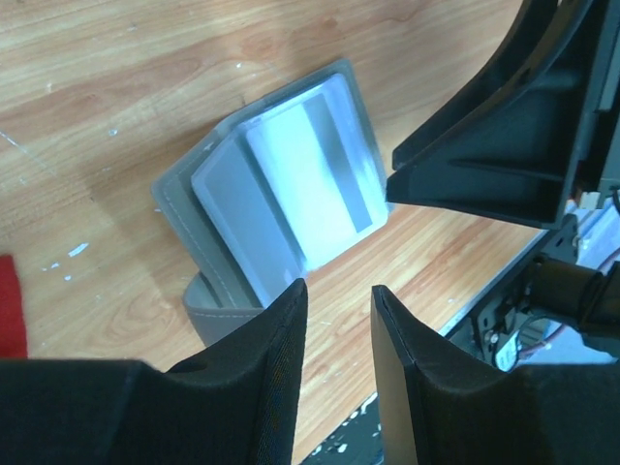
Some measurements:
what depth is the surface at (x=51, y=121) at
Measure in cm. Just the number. 17.7
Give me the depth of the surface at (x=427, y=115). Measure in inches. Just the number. 11.7
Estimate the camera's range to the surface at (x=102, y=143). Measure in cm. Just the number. 18.8
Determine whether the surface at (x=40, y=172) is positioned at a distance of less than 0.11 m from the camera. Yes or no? No.
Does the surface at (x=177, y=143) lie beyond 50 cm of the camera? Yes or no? No.
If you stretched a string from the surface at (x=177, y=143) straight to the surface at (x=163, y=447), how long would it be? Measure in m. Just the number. 0.185
